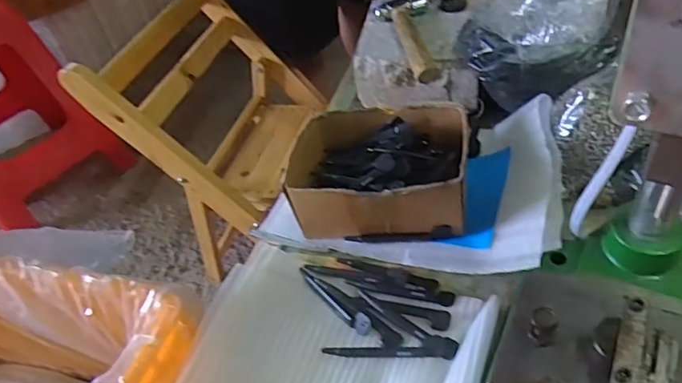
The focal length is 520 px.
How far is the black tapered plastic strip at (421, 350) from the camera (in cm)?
42.3
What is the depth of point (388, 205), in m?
0.479
